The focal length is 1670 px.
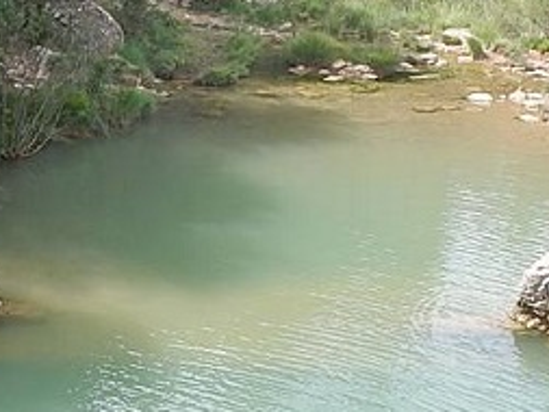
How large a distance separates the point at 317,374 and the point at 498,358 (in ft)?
6.35

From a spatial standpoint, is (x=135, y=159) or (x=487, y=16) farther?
(x=487, y=16)

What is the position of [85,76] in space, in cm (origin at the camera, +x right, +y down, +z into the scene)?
(-299, -205, 2636)

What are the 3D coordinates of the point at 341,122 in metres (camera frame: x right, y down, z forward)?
(1.24, -1.56, 31.25)

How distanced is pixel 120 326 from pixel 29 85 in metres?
8.53

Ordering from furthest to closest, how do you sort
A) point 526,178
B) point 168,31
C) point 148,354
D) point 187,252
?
1. point 168,31
2. point 526,178
3. point 187,252
4. point 148,354

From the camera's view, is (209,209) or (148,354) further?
(209,209)

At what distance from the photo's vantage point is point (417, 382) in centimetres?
1610

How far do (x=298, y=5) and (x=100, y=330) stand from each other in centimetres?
2688

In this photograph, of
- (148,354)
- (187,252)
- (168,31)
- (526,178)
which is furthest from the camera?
(168,31)

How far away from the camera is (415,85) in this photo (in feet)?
116

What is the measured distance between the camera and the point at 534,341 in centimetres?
1739

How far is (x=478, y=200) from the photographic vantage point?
24.5 metres

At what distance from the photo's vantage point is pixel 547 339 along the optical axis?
17449 millimetres

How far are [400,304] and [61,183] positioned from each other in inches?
310

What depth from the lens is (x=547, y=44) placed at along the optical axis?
38.6 m

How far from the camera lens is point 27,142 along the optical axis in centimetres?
2567

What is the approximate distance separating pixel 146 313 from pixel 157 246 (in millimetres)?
3391

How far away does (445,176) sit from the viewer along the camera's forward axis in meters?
26.3

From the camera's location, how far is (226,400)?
50.7 ft

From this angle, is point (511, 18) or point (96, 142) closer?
point (96, 142)

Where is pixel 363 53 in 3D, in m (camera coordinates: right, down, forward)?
(1.99, -3.44, 37.80)

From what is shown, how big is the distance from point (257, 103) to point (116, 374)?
17722mm
